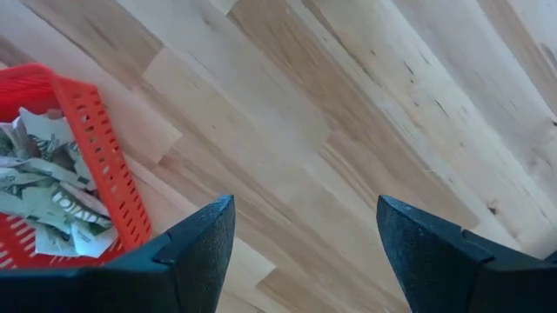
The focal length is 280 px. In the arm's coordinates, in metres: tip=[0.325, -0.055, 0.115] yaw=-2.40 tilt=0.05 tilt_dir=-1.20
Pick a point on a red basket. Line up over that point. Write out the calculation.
Red basket: pixel (36, 89)
Going straight down, the gripper lands at: (292, 132)
Error right in the image ≈ -0.169 m
Error up in the image ≈ 0.036 m
Image right, in the arm's axes = (cos(yaw), sin(yaw)) = (cos(-2.40), sin(-2.40)) = (-0.737, -0.675)
Image up, in the arm's axes = (-sin(yaw), cos(yaw)) = (0.675, -0.737)
Move = error right × image right + error up × image up = -0.169 × (-0.737, -0.675) + 0.036 × (0.675, -0.737) = (0.149, 0.088) m
New position = tip + move = (0.325, -0.055) + (0.149, 0.088) = (0.474, 0.033) m
Distance to move = √(0.149² + 0.088²) = 0.173 m
Already lined up (within 0.02 m)? 0.173 ≥ 0.02, so no
